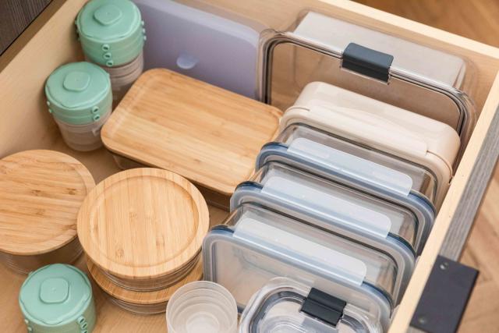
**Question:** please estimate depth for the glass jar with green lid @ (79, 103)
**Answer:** Maybe 118.5 cm.

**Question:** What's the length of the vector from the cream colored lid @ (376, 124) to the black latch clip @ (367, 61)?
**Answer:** Looks like 6.5 cm.

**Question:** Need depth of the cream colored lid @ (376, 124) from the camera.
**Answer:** It's roughly 112.9 cm from the lens.

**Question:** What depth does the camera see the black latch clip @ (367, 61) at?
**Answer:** Around 114.7 cm.

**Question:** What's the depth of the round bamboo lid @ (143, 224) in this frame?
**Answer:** Around 113.6 cm.

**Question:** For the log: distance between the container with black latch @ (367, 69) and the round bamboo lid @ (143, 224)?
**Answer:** Just about 27.0 cm.

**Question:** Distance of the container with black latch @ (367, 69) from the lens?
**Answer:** Roughly 115.5 cm.

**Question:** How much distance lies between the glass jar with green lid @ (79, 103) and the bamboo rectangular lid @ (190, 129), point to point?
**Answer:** Around 12.0 cm, point to point.

